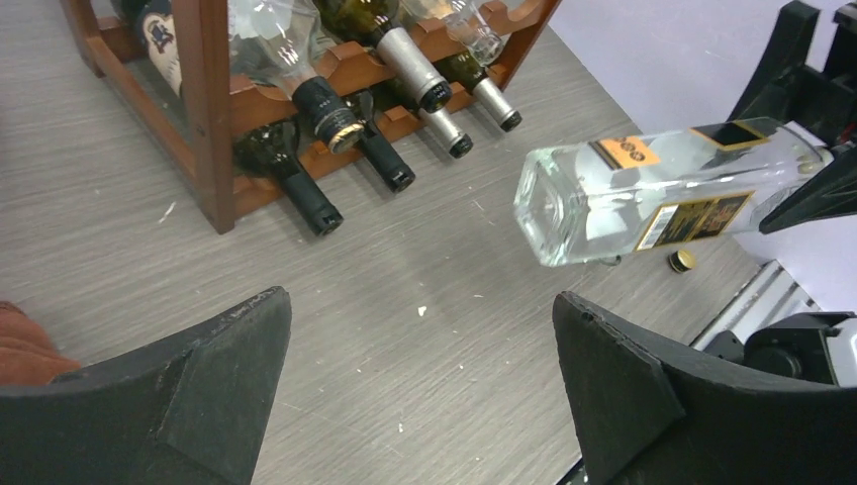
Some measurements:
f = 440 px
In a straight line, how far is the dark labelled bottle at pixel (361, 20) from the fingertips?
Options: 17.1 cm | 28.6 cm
28.6 cm

